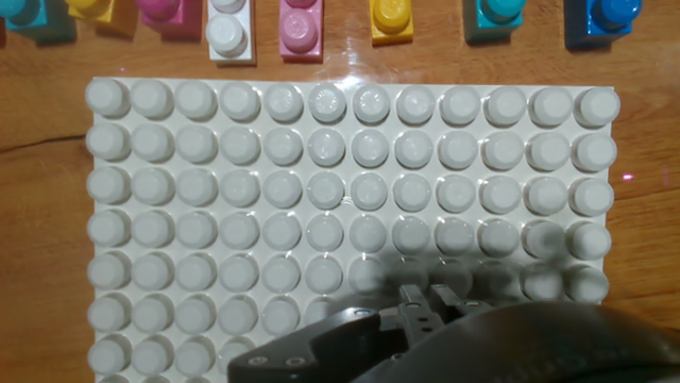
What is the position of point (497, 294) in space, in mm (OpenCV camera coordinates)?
(109, 72, 348)

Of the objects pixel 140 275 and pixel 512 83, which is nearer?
pixel 140 275

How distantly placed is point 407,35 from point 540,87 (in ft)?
0.340

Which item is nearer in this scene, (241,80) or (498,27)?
(498,27)

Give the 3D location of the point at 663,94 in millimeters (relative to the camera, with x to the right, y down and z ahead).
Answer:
(243, -77, 370)

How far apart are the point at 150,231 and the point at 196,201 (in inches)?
1.55

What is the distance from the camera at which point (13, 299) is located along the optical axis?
0.391m

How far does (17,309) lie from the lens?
392mm

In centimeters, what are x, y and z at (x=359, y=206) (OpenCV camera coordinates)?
(0.9, 1.0, 35.2)

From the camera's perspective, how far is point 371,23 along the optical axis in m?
0.357

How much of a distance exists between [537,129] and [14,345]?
1.467ft

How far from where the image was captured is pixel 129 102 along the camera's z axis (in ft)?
1.160

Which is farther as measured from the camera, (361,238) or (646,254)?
(646,254)

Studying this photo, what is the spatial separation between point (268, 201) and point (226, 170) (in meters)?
0.039

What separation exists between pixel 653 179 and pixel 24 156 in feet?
1.625

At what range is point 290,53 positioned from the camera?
0.357 metres

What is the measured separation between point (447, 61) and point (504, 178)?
10.2cm

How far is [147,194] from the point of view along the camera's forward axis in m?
0.346

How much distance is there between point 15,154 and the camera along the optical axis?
0.385 meters

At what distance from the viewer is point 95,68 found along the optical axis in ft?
1.247

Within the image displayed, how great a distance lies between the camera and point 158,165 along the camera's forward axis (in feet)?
1.172
